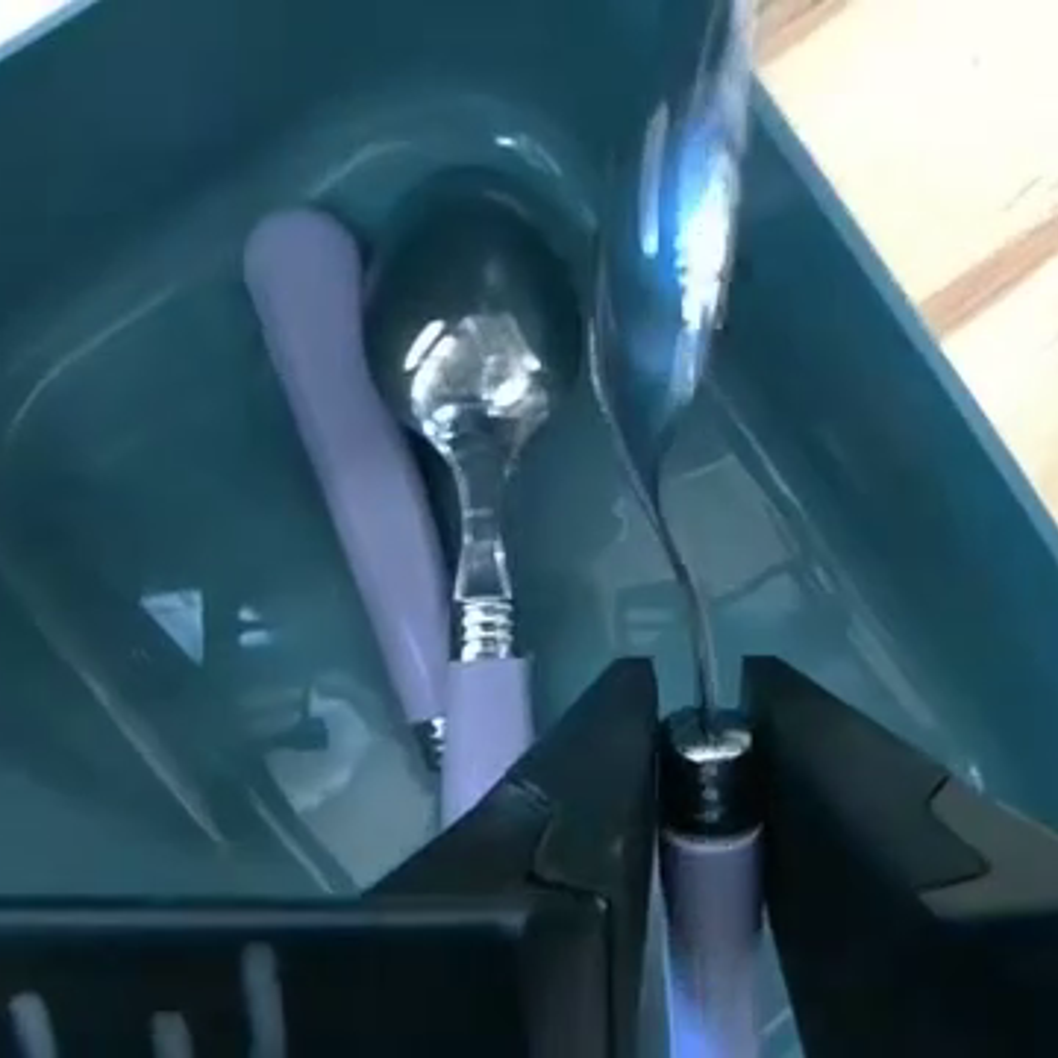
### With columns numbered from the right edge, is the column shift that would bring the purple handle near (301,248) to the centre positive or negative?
negative

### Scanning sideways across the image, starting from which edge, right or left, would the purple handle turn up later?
right

